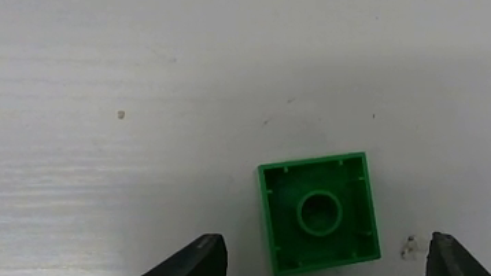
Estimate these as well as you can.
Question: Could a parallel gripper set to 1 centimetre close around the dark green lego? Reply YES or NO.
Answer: NO

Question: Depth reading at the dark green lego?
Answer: about 16.3 centimetres

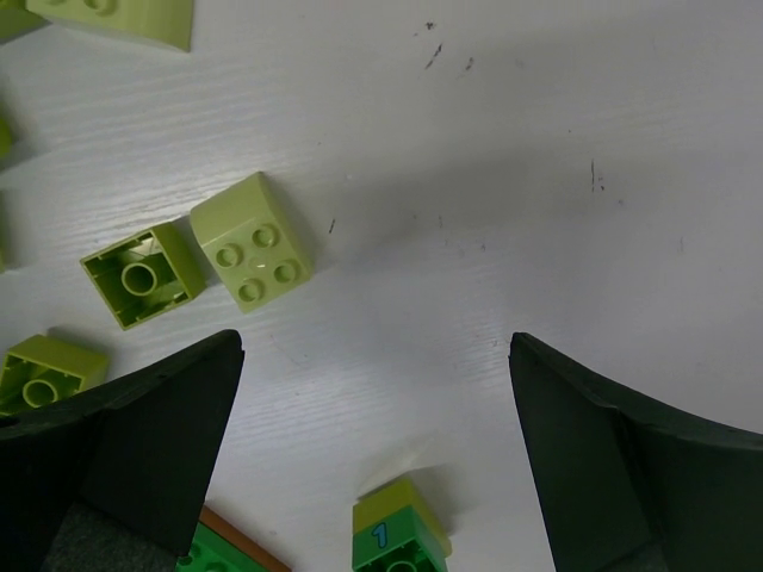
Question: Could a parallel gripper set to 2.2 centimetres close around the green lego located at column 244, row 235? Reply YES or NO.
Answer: NO

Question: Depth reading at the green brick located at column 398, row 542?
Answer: about 19.6 centimetres

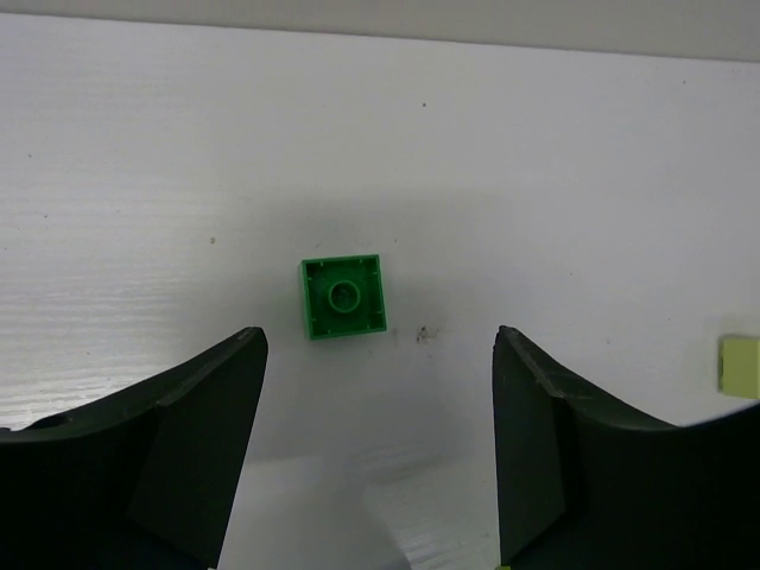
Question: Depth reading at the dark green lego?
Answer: about 19.4 centimetres

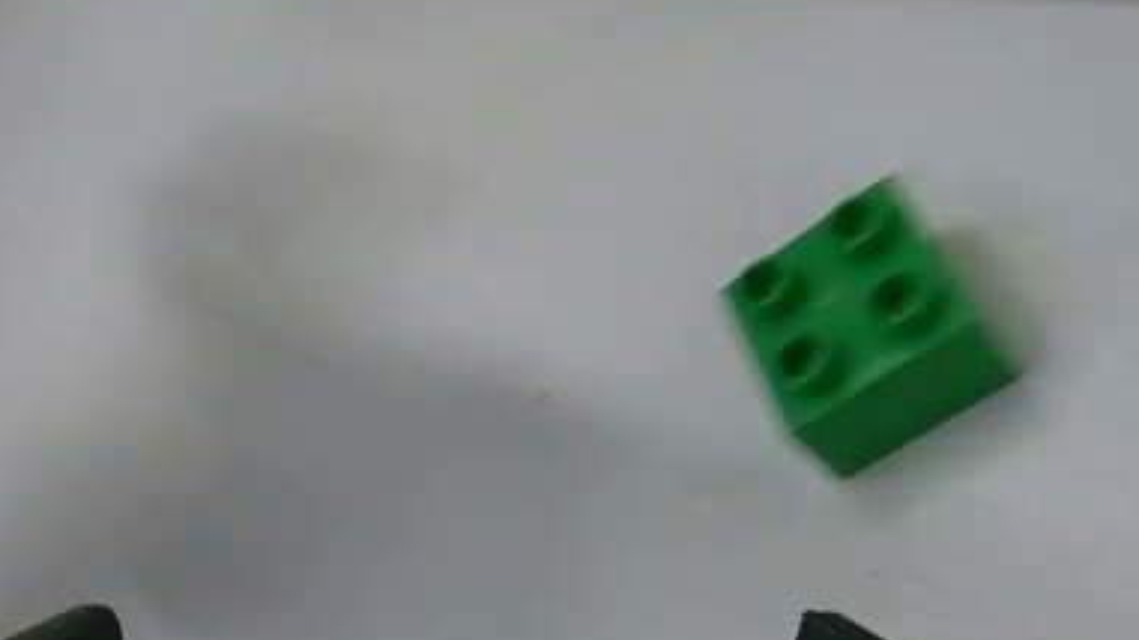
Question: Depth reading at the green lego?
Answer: about 16.9 centimetres

